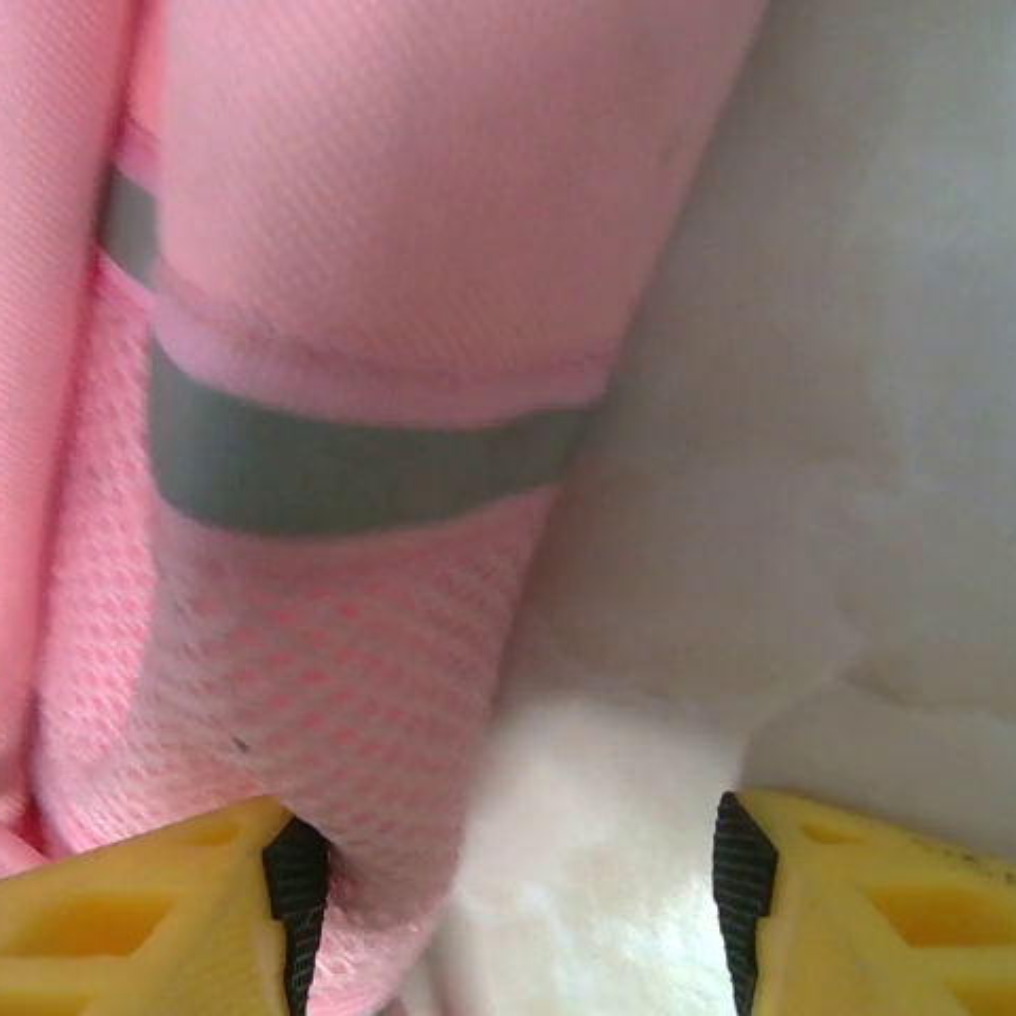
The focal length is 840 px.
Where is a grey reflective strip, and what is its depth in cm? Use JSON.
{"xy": [246, 466], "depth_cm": 7.3}
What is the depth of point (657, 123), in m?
0.071
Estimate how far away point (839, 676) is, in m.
0.088
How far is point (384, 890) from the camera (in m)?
0.093
